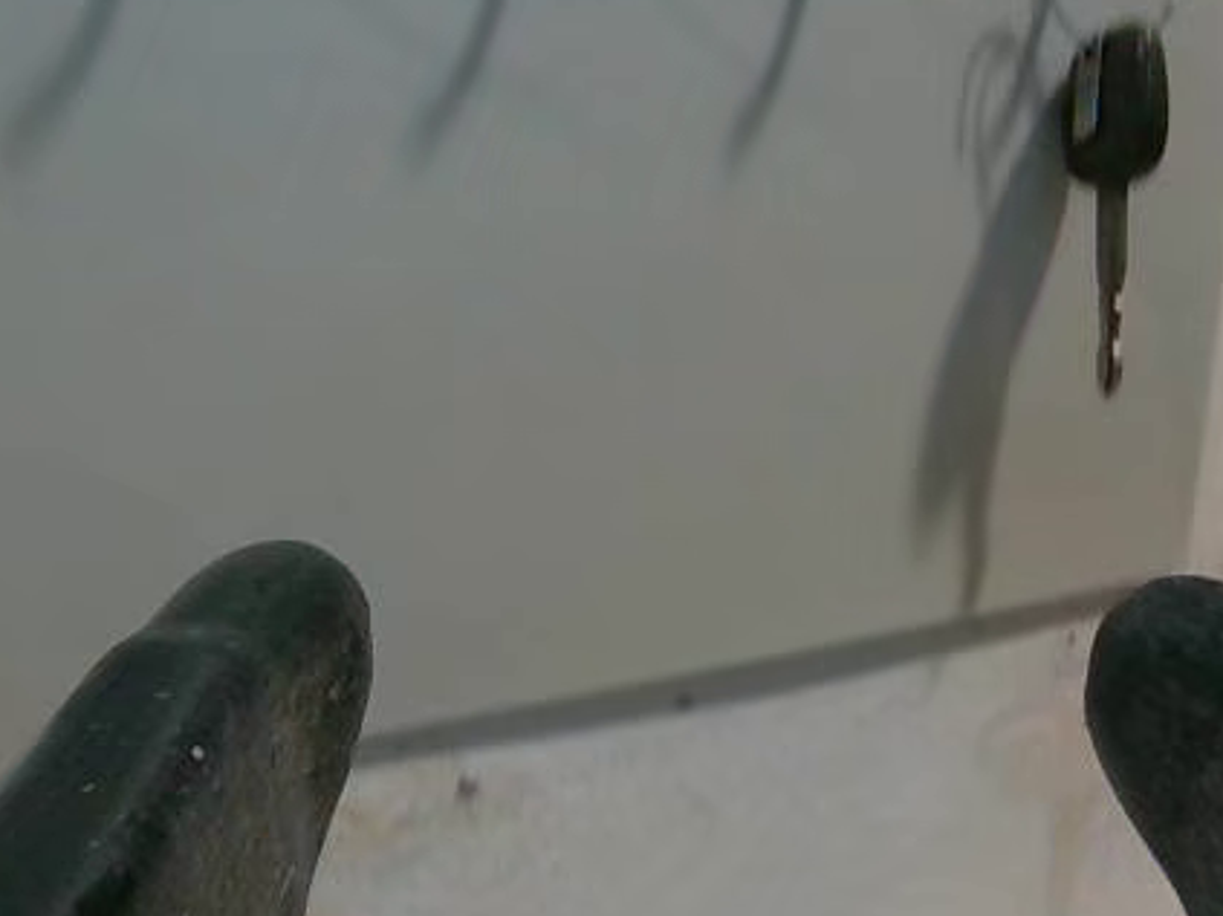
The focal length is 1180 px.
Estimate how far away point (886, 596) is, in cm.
28.3
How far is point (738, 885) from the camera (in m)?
0.293
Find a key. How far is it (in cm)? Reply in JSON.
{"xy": [1117, 96], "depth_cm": 24.5}
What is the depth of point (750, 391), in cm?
25.2
